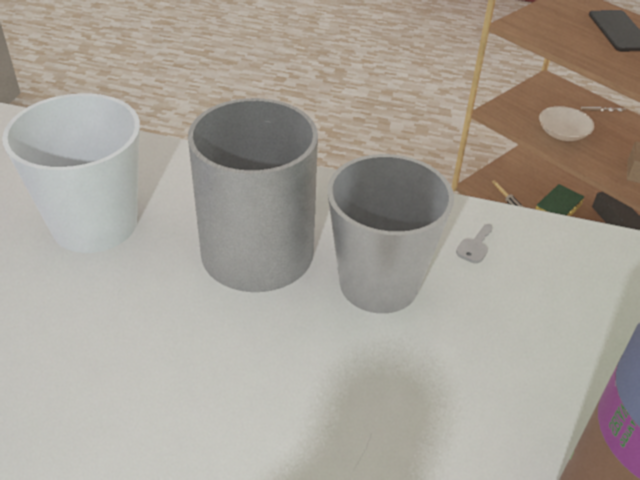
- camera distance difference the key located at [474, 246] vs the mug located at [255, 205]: 9 cm
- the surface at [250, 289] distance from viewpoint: 48 cm
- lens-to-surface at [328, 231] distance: 53 cm
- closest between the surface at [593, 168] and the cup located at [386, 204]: The cup located at [386, 204]
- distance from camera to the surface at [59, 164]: 52 cm
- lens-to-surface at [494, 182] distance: 170 cm
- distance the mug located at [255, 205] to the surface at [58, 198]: 13 cm
